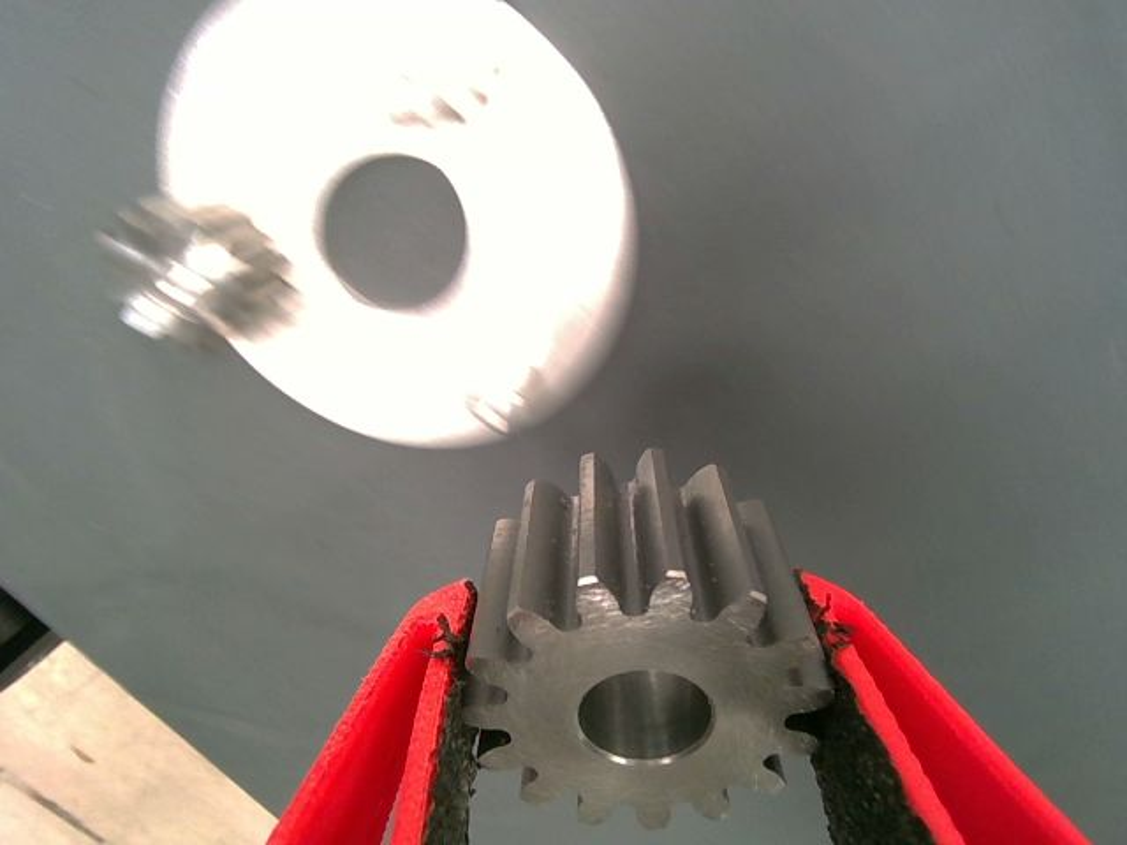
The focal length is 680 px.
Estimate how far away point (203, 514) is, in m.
0.263
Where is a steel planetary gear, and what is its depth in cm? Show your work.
Location: (643, 655)
Endpoints: (473, 633), (818, 644)
Apparent size = sqrt((818 - 473)^2 + (644 - 633)^2) = 345 px
Real size ≈ 3.8 cm
Depth = focal length * real size / apparent size = 680 * 3.8 / 345 = 7.5 cm
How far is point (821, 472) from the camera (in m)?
0.222
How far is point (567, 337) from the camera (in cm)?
20.6
